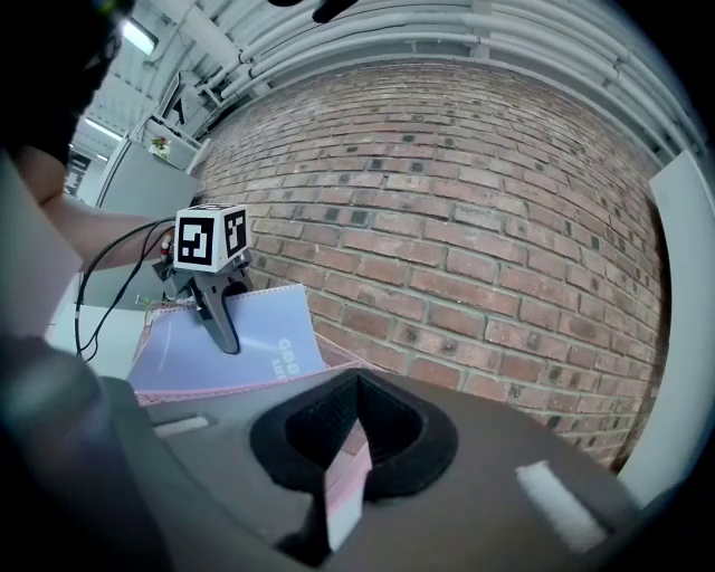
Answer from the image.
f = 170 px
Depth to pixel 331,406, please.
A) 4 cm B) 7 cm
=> B
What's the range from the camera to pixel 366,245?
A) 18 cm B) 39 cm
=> B
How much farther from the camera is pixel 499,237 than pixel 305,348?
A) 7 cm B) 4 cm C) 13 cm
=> A
